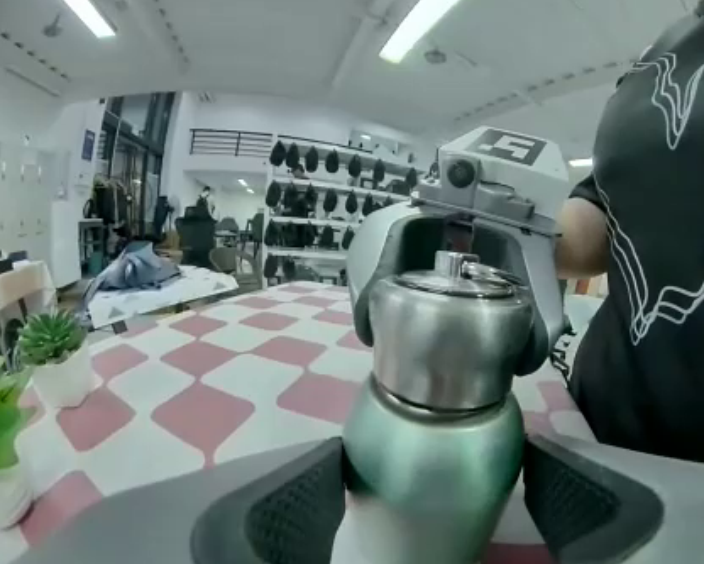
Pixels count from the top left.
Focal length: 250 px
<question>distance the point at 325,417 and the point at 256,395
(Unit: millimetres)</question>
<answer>73 millimetres</answer>
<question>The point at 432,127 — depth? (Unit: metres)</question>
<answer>3.805 metres</answer>
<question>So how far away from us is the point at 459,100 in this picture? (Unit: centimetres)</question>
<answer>291.4 centimetres</answer>
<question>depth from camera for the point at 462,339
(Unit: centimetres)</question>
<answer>5.5 centimetres</answer>
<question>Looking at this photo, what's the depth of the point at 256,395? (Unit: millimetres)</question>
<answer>230 millimetres</answer>
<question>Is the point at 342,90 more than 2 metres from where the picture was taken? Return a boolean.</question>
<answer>True</answer>
